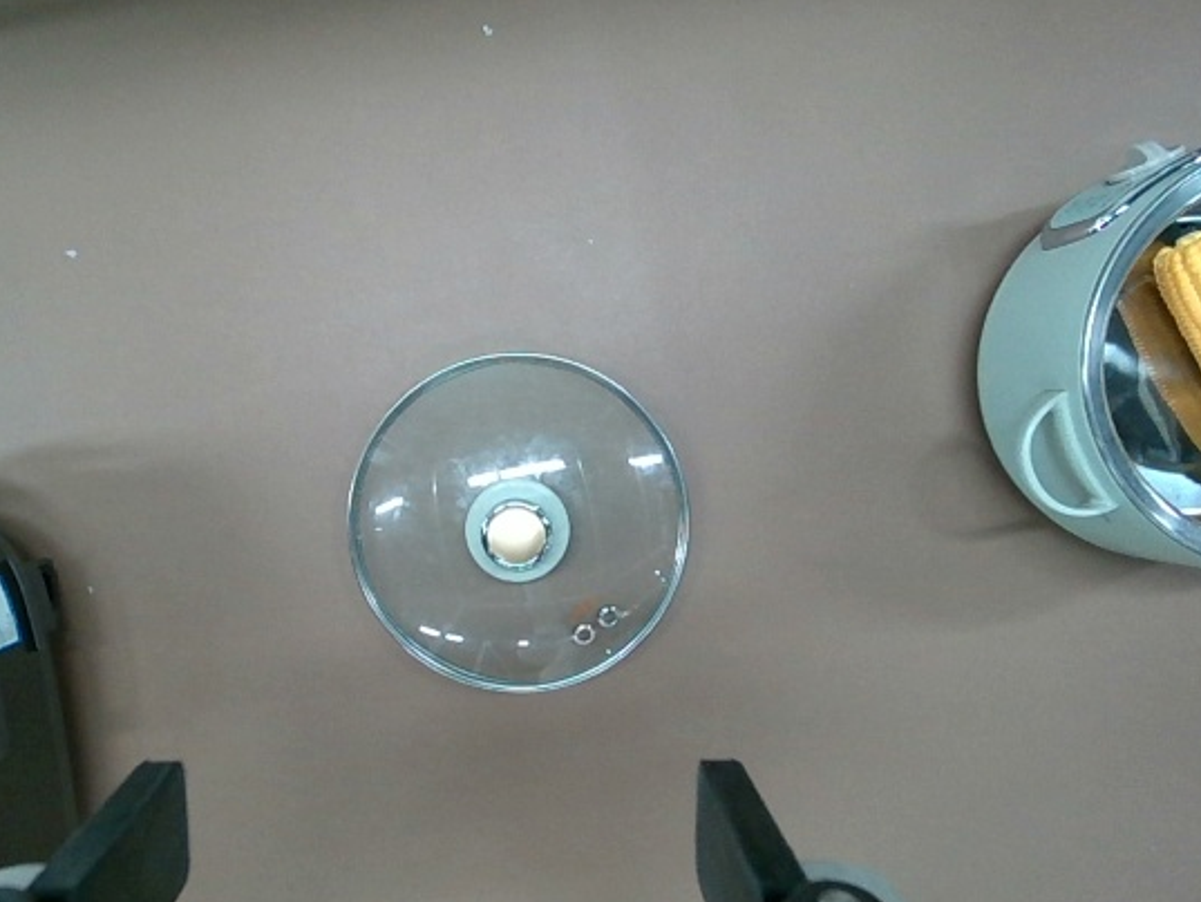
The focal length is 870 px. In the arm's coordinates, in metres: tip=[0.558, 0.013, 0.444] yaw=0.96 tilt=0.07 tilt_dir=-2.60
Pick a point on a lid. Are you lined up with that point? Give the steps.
Lid: pixel (519, 515)
Where the gripper would land: (523, 512)
Gap right in the image ≈ -0.002 m
Gap up in the image ≈ -0.002 m
Image right, in the arm's axes = (cos(yaw), sin(yaw)) = (cos(0.96), sin(0.96)) = (0.574, 0.819)
Image up, in the arm's axes = (-sin(yaw), cos(yaw)) = (-0.819, 0.574)
Move = gap right × image right + gap up × image up = -0.002 × (0.574, 0.819) + (-0.002) × (-0.819, 0.574) = (0.000, -0.003) m
Goal = tip + move = (0.558, 0.013) + (0.000, -0.003) = (0.558, 0.010) m
Length of the move = √(0.000² + (-0.003)²) = 0.003 m
Lined up (within 0.02 m)? 0.003 < 0.02, so yes
